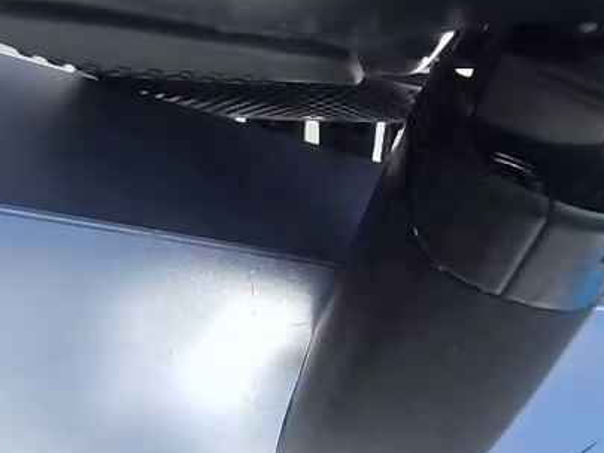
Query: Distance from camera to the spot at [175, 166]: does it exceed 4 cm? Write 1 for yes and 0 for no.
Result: 1
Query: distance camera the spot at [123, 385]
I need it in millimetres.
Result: 123 mm
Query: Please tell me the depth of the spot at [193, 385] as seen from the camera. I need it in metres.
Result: 0.120 m
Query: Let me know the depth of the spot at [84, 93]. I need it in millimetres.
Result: 91 mm
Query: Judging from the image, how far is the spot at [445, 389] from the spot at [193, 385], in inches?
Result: 3.0 in
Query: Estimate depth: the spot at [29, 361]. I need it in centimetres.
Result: 11.6 cm
